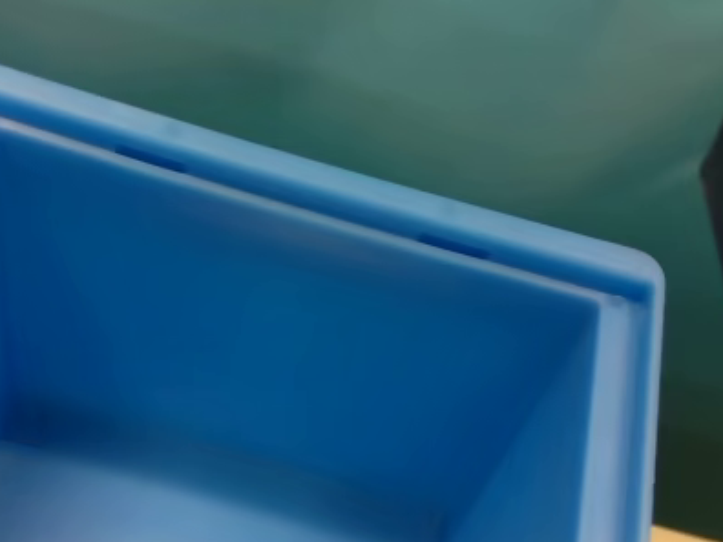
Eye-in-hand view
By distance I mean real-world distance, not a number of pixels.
The spot at pixel (238, 334) and the spot at pixel (603, 208) are 191mm apart.
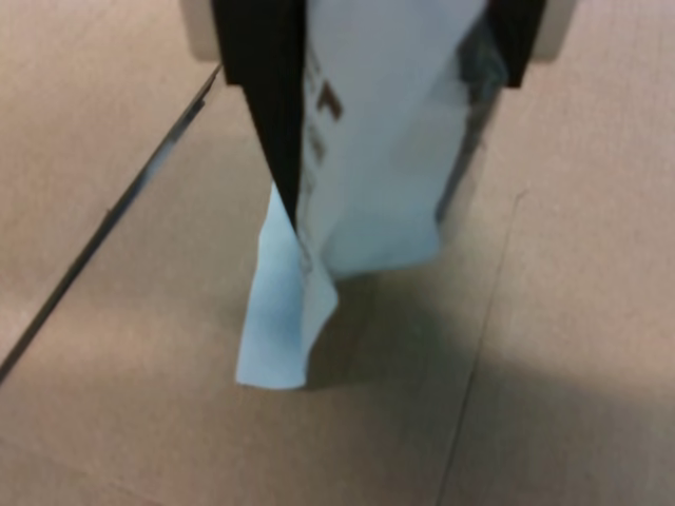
The spot at pixel (640, 116) and the spot at pixel (362, 279) are 80mm apart.
